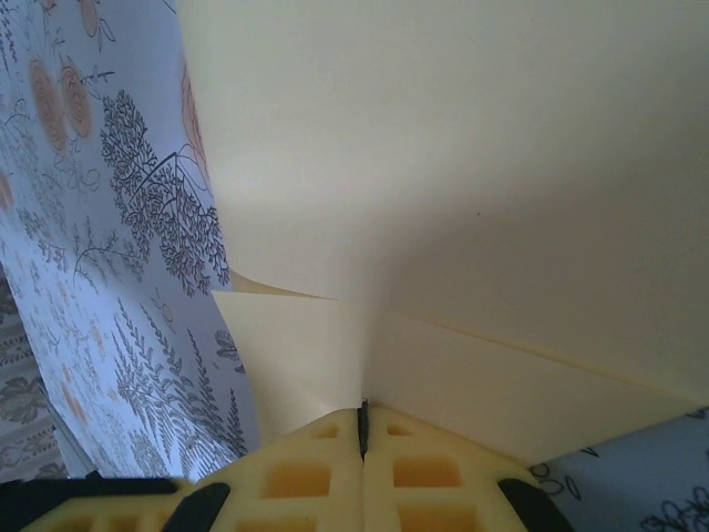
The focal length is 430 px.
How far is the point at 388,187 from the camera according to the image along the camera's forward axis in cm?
7.5

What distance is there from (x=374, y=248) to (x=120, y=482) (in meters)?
0.098

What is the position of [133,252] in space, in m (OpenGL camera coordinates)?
(-0.089, 0.005, -0.171)

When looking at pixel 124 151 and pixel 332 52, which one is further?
pixel 124 151

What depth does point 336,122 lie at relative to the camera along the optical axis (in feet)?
0.258

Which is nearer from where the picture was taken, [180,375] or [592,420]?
[592,420]

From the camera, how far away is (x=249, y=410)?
0.139m

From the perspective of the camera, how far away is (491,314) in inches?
2.68

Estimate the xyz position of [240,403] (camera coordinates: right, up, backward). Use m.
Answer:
(-0.039, -0.046, -0.142)

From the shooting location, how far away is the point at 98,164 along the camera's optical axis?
0.171 metres

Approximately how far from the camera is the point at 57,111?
18.6 centimetres

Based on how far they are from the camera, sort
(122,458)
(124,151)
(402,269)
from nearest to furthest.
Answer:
(402,269) < (124,151) < (122,458)

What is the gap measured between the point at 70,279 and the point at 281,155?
0.237 m

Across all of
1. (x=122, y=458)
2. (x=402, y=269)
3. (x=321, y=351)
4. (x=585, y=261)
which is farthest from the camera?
(x=122, y=458)

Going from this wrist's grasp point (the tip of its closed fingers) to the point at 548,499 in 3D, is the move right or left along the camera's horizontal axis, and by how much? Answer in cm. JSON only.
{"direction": "right", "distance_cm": 2.4}

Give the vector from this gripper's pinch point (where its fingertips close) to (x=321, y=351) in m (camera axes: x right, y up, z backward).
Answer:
(-0.010, 0.016, -0.007)

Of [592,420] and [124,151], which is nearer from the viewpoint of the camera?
[592,420]

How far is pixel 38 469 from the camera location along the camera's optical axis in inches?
22.89

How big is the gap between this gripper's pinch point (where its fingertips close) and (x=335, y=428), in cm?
1.5

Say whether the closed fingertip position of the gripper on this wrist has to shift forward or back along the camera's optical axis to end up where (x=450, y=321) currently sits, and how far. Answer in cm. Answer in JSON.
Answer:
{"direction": "back", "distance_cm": 1.9}

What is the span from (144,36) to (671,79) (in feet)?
0.404

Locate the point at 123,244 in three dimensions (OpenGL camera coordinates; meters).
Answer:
(-0.096, 0.009, -0.176)

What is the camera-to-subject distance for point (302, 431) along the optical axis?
0.079m

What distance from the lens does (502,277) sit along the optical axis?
6.5 cm

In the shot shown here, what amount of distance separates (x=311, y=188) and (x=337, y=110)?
0.67 inches

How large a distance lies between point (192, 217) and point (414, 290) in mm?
80

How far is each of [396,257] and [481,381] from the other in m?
0.026
